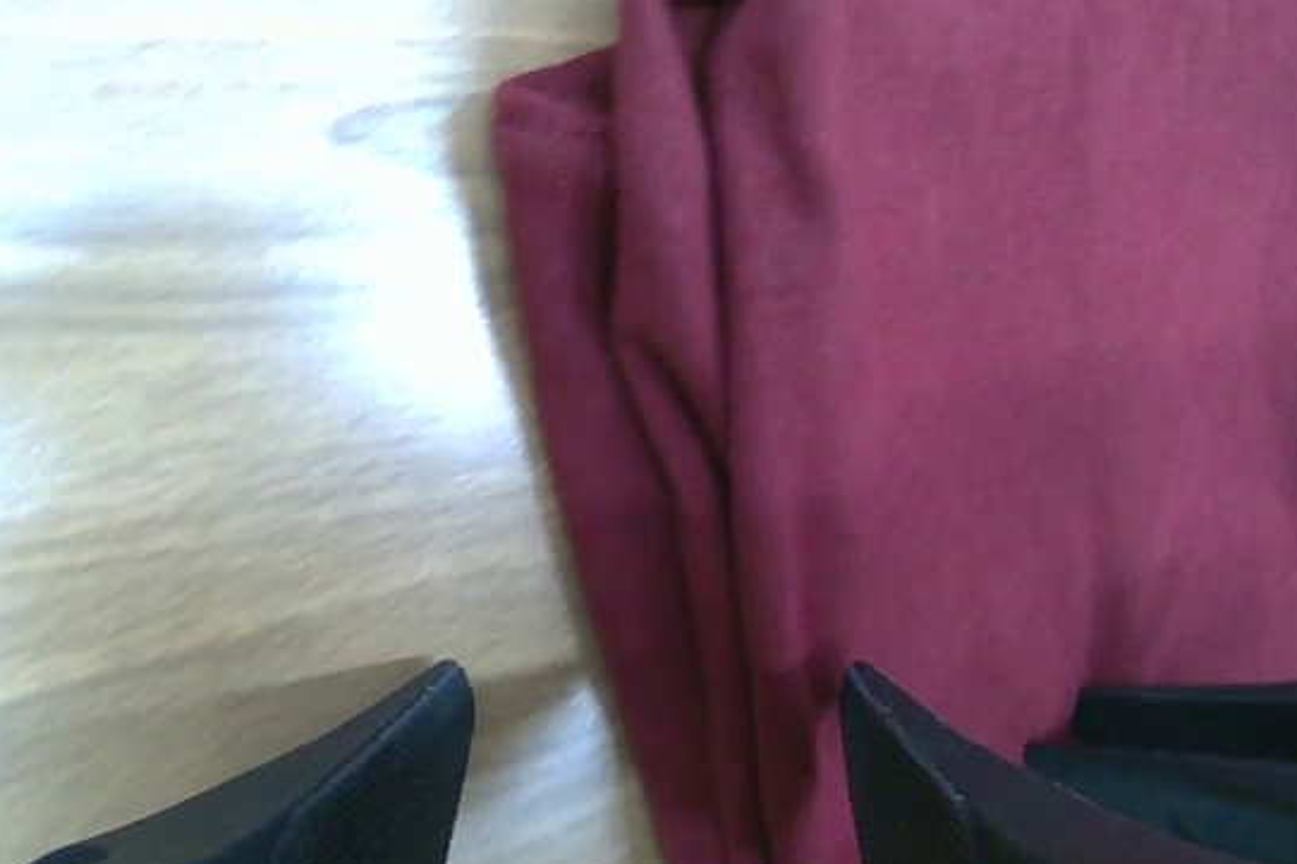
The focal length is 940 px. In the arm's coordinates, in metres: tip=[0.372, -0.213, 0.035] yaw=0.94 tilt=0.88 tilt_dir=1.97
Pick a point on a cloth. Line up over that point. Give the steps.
Cloth: at (972, 314)
Where the gripper would land: (605, 661)
Gap right in the image ~ 0.068 m
Gap up in the image ~ 0.061 m
Image right, in the arm's axes = (cos(yaw), sin(yaw)) = (cos(0.94), sin(0.94)) = (0.590, 0.808)
Image up, in the arm's axes = (-sin(yaw), cos(yaw)) = (-0.808, 0.590)
Move = gap right * image right + gap up * image up = 0.068 * (0.590, 0.808) + 0.061 * (-0.808, 0.590) = (-0.009, 0.091) m
Goal = tip + move = (0.372, -0.213) + (-0.009, 0.091) = (0.363, -0.122) m
Distance to move = sqrt((-0.009)**2 + 0.091**2) = 0.091 m
Lined up to begin with (within 0.02 m)? 0.091 >= 0.02, so no
